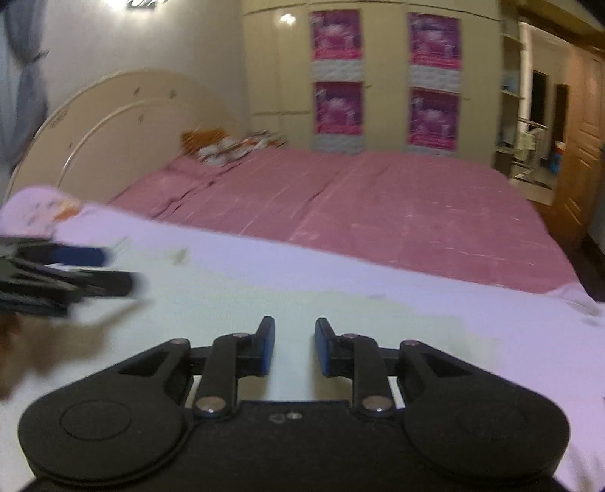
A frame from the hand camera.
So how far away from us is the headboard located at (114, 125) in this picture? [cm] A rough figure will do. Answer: Depth: 104 cm.
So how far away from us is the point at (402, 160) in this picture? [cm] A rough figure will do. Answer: Depth: 140 cm.
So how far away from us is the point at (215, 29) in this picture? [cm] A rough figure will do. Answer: Depth: 147 cm.
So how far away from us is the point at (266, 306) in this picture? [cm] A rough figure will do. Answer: Depth: 17 cm.
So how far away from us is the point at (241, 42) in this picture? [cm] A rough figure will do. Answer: Depth: 178 cm.
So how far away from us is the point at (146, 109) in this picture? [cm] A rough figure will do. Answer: Depth: 119 cm.
